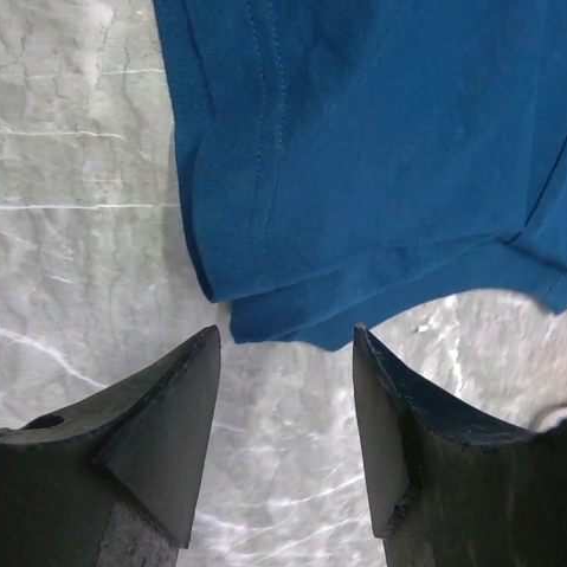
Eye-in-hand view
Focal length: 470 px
fingertips → the navy cloth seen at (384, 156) = 3.0 in
